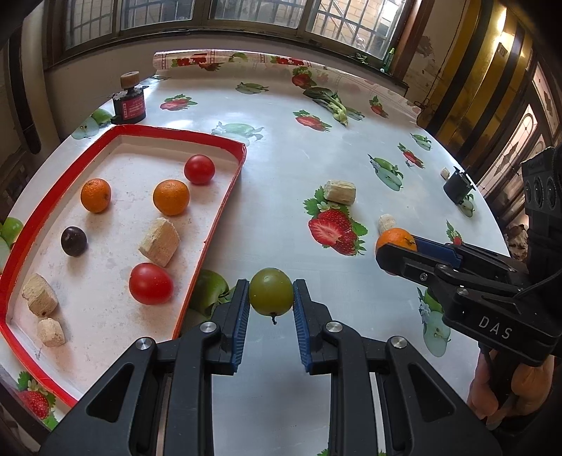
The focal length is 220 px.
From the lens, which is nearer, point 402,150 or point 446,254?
point 446,254

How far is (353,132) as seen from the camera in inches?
15.77

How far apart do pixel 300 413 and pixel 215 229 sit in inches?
6.94

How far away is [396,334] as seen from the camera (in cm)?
16.7

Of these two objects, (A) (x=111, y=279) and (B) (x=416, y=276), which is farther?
(A) (x=111, y=279)

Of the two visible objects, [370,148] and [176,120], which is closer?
[176,120]

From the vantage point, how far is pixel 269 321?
15.9 cm

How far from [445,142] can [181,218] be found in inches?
63.09

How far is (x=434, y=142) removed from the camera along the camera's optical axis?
507 millimetres

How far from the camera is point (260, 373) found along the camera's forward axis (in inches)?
5.24

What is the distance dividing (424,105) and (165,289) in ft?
5.774

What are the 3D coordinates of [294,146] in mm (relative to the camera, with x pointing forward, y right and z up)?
(310, 37, 128)

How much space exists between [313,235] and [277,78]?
0.509 meters

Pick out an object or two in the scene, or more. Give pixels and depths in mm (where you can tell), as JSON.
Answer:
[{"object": "red tray", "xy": [224, 200]}, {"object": "green fruit", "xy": [271, 292], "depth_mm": 110}]

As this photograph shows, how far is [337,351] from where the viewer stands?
6.9cm

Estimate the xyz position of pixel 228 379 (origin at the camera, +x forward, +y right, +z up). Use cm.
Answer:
(12.6, -3.0, -10.7)

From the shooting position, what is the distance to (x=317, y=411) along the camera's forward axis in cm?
11.9

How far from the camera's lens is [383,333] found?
167 mm
